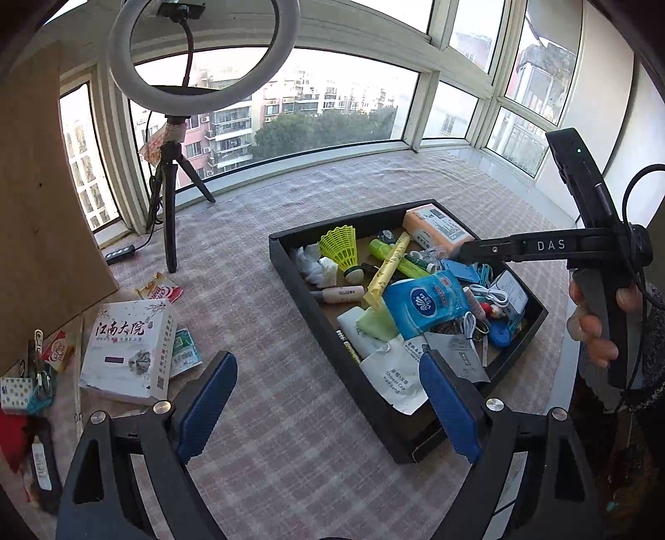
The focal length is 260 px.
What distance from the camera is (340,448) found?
217 mm

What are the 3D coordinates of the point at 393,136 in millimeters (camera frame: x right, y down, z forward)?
(226, -511, 771)

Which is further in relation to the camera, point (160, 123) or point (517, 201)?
point (517, 201)

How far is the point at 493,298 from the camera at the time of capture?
326 mm

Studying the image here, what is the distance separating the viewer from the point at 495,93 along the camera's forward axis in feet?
2.88

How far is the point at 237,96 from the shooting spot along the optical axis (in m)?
0.26

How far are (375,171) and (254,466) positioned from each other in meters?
0.67

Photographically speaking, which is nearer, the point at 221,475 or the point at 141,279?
the point at 221,475

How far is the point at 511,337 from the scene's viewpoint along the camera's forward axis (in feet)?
1.03

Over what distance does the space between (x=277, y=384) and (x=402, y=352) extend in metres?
0.14

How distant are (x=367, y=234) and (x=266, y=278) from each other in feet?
0.60

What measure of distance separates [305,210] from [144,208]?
1.015ft

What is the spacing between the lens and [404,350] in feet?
0.81

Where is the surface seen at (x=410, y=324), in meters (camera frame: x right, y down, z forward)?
(0.088, 0.046, 0.261)

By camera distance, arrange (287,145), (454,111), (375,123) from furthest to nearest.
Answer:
(454,111)
(375,123)
(287,145)

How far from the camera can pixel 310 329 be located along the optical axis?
0.986ft

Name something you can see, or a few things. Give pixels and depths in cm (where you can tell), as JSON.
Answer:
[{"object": "green-white packet", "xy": [185, 353], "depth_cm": 25.2}, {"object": "tripod", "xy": [171, 208], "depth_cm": 30.0}, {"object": "white printed box", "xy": [133, 353], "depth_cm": 20.1}, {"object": "power strip", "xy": [121, 254], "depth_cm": 31.9}, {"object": "black tray", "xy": [291, 283], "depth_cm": 31.3}, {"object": "wooden board", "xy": [42, 208]}]

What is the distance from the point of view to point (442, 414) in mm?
81
